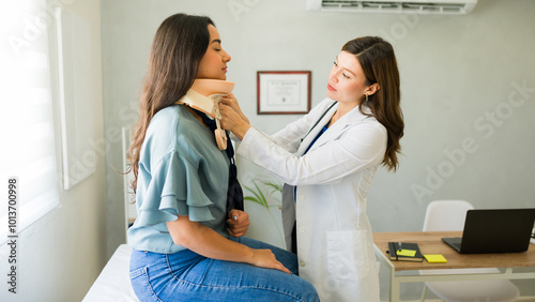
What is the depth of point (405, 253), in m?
2.051
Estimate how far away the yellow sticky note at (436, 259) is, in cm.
199.9
